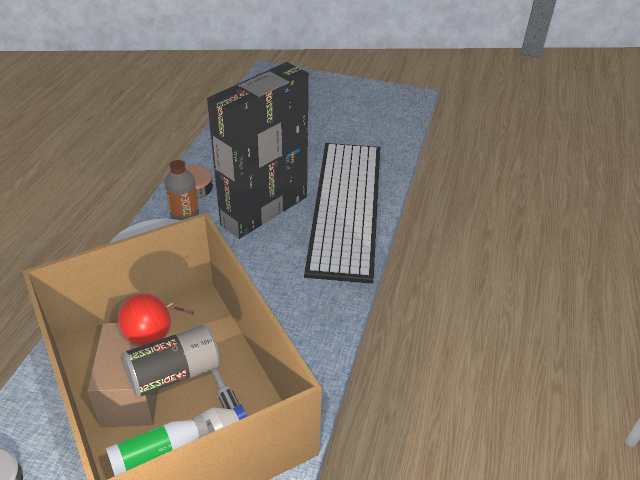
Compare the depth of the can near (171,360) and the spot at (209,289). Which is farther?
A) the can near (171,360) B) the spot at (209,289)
B) the spot at (209,289)
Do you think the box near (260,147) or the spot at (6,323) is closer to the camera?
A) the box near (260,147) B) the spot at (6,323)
A) the box near (260,147)
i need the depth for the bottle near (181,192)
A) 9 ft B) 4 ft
B) 4 ft
